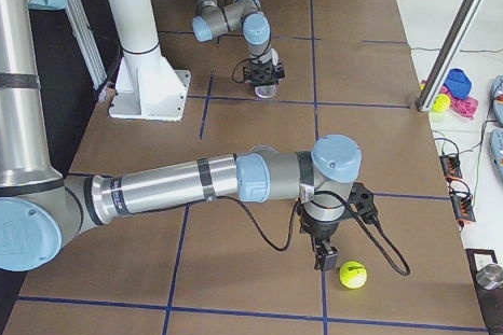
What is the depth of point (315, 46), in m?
1.662
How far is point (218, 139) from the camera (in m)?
1.358
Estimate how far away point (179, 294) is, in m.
1.043
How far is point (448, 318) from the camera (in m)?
1.004
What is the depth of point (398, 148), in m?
1.340
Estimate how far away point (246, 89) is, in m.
1.507
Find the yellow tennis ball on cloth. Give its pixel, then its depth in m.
(442, 102), 1.551 m
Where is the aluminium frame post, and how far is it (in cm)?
(457, 41), 120.2 cm
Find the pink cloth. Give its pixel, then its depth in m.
(468, 106), 1.580 m
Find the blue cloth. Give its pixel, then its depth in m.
(458, 83), 1.647 m
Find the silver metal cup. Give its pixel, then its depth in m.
(491, 276), 1.082 m
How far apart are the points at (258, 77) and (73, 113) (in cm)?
71.3
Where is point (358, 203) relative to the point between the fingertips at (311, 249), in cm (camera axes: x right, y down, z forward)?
6.7, -10.3, -12.8
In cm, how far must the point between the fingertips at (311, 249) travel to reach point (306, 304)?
22.9
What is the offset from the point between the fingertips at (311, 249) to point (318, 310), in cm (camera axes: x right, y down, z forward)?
4.5, 17.7, 15.2
